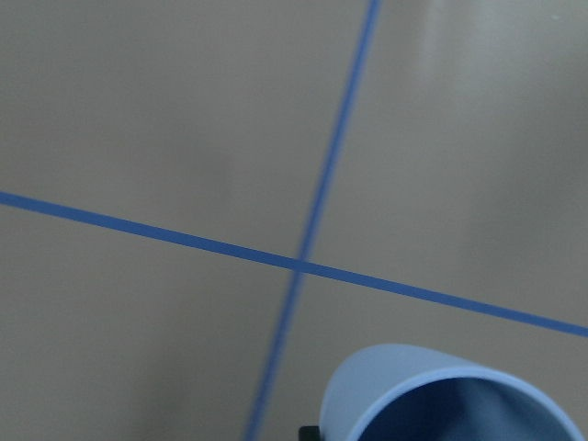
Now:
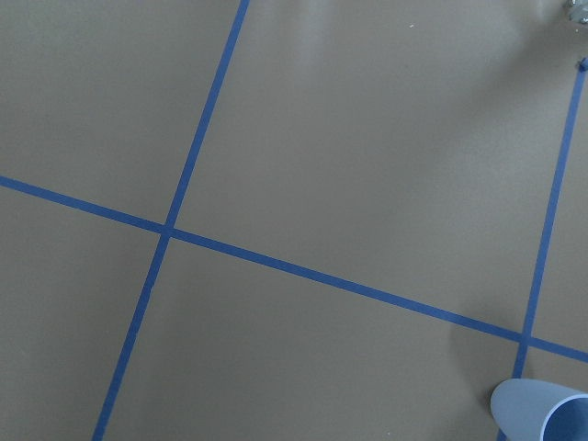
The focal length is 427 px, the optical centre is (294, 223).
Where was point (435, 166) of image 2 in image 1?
[573, 176]
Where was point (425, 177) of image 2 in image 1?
[564, 188]
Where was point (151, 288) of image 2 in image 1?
[289, 333]
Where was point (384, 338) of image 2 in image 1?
[526, 359]
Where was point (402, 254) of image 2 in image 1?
[543, 271]
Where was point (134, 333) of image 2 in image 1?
[275, 385]
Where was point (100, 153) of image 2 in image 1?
[215, 178]
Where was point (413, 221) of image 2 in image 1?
[553, 237]
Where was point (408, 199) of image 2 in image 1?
[548, 213]
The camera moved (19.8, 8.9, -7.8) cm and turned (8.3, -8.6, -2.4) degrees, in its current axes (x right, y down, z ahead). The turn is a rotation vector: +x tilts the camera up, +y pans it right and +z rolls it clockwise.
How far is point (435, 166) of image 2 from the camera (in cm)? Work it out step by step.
In image 1: (573, 176)
Lens distortion: small
With the camera's turn undone = (573, 176) rotated by (-8.3, 8.6, 2.4) degrees = (675, 251)
Disparity in x = 675 - 435 = 240 px
Pixels from centre = 675 - 294 = 381 px
Depth = (focal length × move right - pixels from centre × move ahead) / disparity = (427 × 19.8 - 381 × (-7.8)) / 240 = (8454.6 - (-2971.8)) / 240 = 11426.4 / 240 = 47.6 cm
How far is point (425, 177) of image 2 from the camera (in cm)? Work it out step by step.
In image 1: (564, 188)
Lens distortion: small
With the camera's turn undone = (564, 188) rotated by (-8.3, 8.6, 2.4) degrees = (664, 264)
Disparity in x = 664 - 425 = 239 px
Pixels from centre = 664 - 294 = 370 px
Depth = (focal length × move right - pixels from centre × move ahead) / disparity = (427 × 19.8 - 370 × (-7.8)) / 239 = (8454.6 - (-2886)) / 239 = 11340.6 / 239 = 47.5 cm
